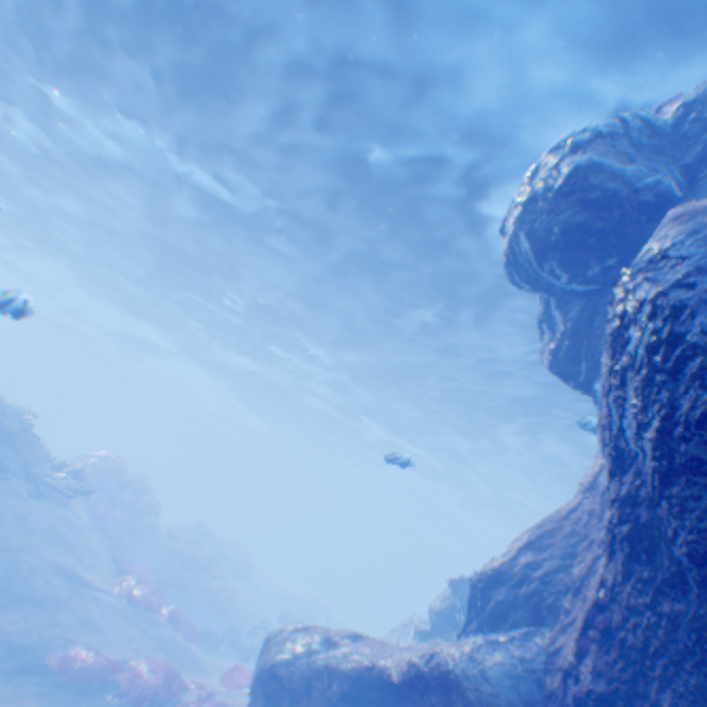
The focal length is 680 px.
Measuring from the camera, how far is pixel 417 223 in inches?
712

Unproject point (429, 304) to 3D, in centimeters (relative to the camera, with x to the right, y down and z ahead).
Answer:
(262, -147, 2231)

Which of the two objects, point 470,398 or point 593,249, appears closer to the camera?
point 593,249

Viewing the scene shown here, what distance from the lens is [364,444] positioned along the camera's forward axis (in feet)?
167

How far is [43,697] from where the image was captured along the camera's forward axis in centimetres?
1436

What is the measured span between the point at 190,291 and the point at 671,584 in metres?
30.0

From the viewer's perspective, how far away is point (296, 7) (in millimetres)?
13244

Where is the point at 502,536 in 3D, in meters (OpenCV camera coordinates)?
(15.08, 18.45, 65.05)

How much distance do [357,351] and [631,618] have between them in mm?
24618

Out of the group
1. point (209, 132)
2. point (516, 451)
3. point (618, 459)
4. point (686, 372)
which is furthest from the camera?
point (516, 451)

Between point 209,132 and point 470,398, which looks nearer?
point 209,132

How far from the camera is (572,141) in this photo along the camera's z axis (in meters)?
8.90

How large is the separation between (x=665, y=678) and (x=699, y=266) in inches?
141

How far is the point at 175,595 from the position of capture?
1121 inches

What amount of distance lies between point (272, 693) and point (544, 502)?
34.1 meters

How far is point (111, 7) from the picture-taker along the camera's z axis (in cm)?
1598

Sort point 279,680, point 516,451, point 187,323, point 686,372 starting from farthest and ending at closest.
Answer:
point 187,323 > point 516,451 > point 279,680 > point 686,372

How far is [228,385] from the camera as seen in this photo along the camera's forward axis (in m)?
51.9

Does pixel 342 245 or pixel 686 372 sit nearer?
pixel 686 372

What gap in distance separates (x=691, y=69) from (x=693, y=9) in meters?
0.99

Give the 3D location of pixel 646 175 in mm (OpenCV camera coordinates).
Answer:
(3680, -2178, 8366)

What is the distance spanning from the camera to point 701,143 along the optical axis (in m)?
8.28

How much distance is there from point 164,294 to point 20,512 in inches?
681
